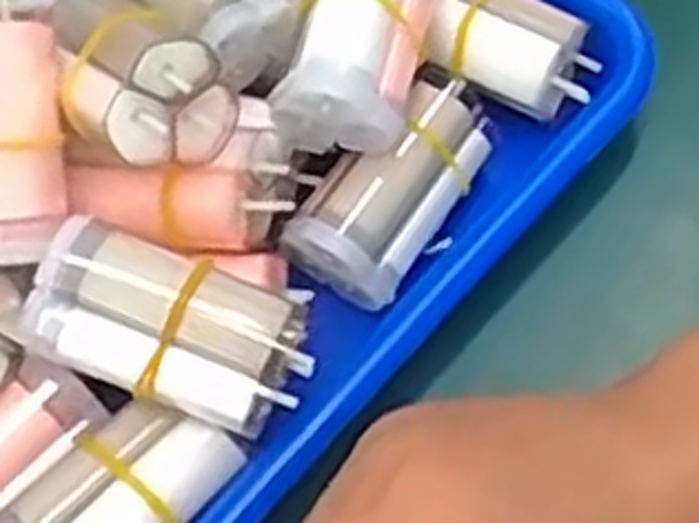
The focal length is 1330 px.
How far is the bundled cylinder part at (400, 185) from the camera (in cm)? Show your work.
Edge pixels: (460, 81), (320, 285)
Real size ≈ 7.2 cm
Size in the image = √((460 − 320)² + (285 − 81)²) = 247 px
Depth = focal length × real size / size in the image = 1330 × 7.2 / 247 = 38.8 cm
